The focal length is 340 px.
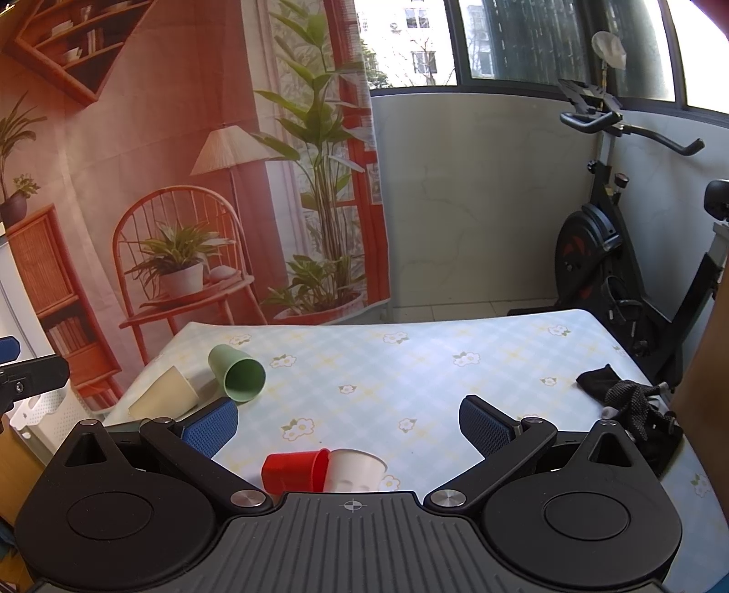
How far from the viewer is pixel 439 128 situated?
1.17 m

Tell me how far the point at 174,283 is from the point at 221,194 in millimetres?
297

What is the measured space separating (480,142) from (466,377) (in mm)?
1125

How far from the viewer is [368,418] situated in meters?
0.44

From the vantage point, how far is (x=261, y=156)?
882mm

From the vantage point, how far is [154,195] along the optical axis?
2.559ft

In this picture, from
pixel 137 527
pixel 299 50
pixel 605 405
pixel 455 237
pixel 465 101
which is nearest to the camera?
pixel 137 527

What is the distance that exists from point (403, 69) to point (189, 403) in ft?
4.79

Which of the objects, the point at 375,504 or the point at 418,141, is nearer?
the point at 375,504

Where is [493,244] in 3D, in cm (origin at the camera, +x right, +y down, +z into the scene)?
(63.8, -32.9, 139.8)

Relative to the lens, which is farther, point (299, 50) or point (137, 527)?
point (299, 50)

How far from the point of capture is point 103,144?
0.64 m

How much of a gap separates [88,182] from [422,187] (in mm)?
1205

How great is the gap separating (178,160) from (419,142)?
0.91 meters

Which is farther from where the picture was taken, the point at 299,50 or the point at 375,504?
the point at 299,50

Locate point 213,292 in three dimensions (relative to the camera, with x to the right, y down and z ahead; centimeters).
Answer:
(-41.9, -8.1, 98.4)

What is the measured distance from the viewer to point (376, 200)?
1.11 metres

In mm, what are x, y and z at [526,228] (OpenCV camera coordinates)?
(783, -403, 1336)

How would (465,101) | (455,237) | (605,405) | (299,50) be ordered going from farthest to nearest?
(455,237), (465,101), (299,50), (605,405)

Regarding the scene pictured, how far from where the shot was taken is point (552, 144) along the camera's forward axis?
111.9 cm

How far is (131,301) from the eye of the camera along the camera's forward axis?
2.826 ft

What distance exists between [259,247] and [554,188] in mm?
1245

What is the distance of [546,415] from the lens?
0.38 metres
